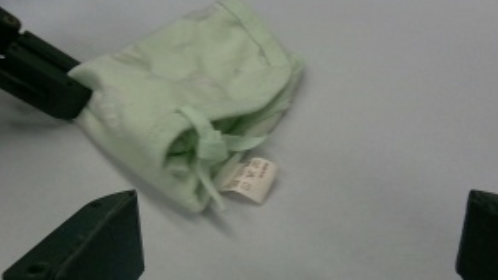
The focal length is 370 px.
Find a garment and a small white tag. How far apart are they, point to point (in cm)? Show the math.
Garment: at (194, 90), depth ≈ 18.7 cm
Small white tag: at (249, 181), depth ≈ 17.4 cm
Gap in the image plane ≈ 5.3 cm
Depth gap = 18.7 - 17.4 = 1.3 cm
Distance = sqrt(gap in the image plane^2 + depth gap^2) = sqrt(5.3^2 + 1.3^2) = 5.5 cm
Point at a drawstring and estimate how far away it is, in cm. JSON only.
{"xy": [217, 145], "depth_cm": 15.2}
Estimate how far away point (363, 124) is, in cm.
19.8
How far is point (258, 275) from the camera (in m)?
0.145
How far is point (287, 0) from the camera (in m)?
0.289
